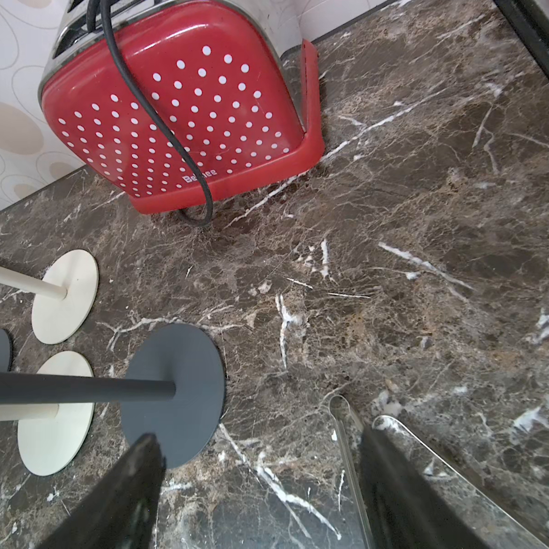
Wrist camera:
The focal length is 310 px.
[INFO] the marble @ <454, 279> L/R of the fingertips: Right.
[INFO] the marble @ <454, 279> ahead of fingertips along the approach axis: 172 mm.
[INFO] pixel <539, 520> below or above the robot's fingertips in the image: Below.
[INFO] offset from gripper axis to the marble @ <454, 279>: 165 mm right, then 34 mm down.
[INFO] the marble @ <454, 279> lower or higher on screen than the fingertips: Higher.
